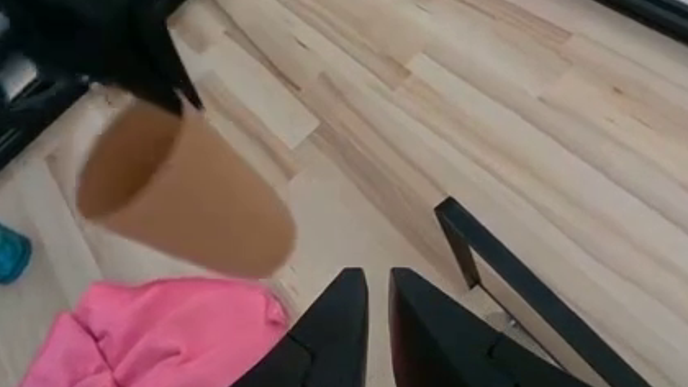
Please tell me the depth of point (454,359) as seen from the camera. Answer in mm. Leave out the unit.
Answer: 72
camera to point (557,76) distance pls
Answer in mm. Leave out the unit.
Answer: 471
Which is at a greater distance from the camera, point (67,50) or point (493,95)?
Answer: point (493,95)
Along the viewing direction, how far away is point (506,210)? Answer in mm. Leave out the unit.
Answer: 435
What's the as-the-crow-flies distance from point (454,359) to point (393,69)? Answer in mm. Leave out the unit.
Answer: 487
